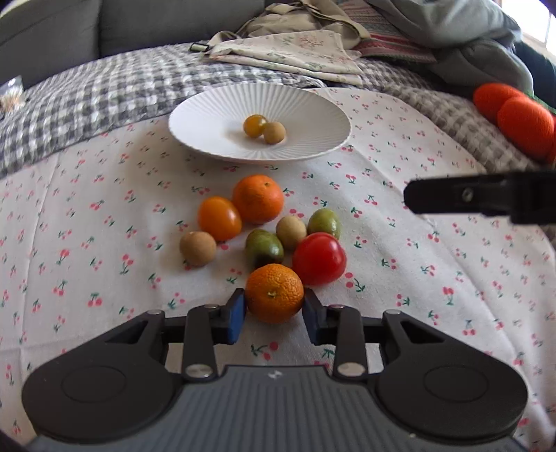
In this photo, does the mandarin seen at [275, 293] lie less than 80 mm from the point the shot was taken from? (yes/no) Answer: No.
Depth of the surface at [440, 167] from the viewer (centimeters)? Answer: 30.9 cm.
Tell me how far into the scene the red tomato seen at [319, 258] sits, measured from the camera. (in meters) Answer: 0.174 m.
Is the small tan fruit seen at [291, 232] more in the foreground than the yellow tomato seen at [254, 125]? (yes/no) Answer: Yes.
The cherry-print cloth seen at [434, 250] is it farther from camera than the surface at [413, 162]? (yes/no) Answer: No.
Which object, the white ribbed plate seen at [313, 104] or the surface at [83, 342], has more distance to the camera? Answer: The white ribbed plate seen at [313, 104].
